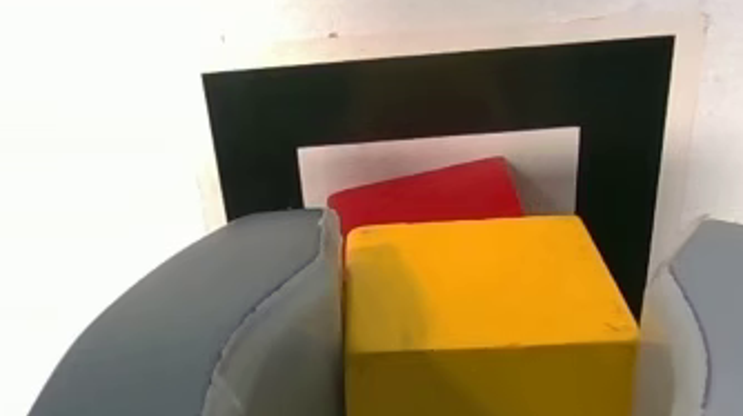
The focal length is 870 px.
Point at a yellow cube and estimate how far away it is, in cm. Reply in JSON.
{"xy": [490, 377], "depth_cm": 11.2}
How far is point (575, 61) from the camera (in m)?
0.178
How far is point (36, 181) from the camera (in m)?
0.195
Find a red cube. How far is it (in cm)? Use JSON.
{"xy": [428, 192], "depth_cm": 18.7}
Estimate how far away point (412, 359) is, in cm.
11.2
